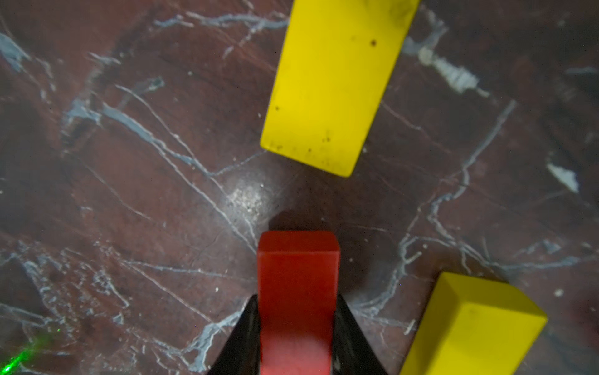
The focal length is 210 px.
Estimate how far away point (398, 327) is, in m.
0.10
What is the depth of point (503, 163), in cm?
7.3
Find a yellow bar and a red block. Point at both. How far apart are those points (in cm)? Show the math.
Yellow bar: at (344, 39), depth ≈ 5.4 cm
Red block: at (298, 257), depth ≈ 7.2 cm
Gap across the image ≈ 5.9 cm
Depth gap = 7.2 − 5.4 = 1.8 cm
Straight-line distance = √(gap across the image² + depth gap²) = √(5.9² + 1.8²) = 6.2 cm
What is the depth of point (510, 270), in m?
0.08
